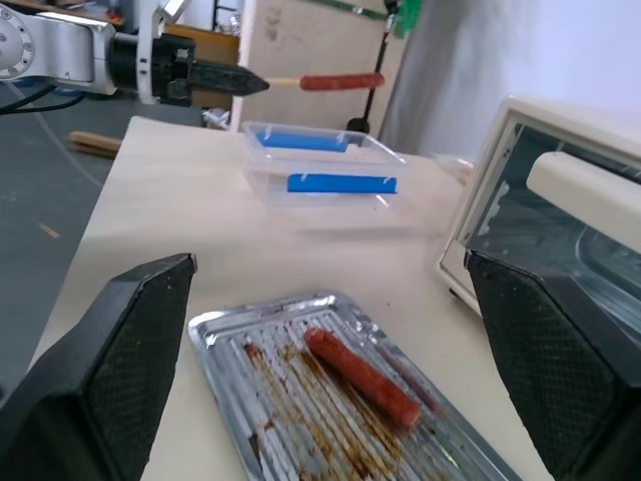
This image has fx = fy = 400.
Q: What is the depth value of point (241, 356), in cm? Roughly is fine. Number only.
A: 28
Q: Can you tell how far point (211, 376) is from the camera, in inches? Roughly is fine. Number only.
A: 10
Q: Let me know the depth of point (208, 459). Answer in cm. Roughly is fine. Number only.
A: 22
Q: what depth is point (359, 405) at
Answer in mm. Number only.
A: 257
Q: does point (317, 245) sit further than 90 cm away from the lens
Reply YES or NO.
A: NO
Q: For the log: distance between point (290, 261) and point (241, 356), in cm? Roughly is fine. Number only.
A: 15
